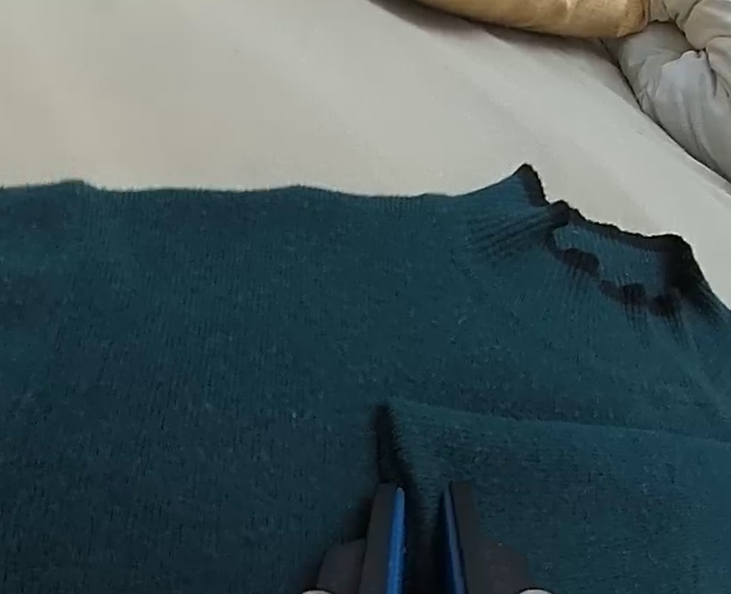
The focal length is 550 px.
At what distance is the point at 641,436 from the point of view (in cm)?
14.1

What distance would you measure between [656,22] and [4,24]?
0.58m

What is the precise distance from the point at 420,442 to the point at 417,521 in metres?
0.02

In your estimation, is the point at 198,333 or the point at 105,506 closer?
the point at 105,506

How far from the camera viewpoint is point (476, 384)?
136mm

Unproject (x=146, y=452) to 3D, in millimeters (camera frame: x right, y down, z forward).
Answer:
(-41, 28, 93)

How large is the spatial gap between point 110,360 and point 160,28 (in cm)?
17.0

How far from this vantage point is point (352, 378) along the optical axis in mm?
124

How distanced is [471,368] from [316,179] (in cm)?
8.0

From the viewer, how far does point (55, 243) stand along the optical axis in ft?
0.36

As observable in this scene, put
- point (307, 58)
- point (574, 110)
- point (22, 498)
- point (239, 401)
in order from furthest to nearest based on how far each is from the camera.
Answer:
point (574, 110)
point (307, 58)
point (239, 401)
point (22, 498)

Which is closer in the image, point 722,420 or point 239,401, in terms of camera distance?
point 239,401

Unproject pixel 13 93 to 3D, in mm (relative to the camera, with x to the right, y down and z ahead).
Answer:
(-121, -72, 150)

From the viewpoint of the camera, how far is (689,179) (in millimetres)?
342

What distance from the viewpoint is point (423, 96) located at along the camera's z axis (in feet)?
0.80

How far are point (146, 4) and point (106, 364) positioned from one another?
0.20 meters

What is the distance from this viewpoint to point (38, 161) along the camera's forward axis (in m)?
0.14

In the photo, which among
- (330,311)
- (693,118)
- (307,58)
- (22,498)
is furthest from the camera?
(693,118)

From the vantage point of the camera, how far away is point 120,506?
85mm

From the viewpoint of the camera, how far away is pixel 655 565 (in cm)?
11.4

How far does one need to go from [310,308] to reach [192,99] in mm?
100

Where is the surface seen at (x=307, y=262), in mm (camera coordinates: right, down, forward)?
(-15, -9, 141)

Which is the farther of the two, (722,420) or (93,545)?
(722,420)
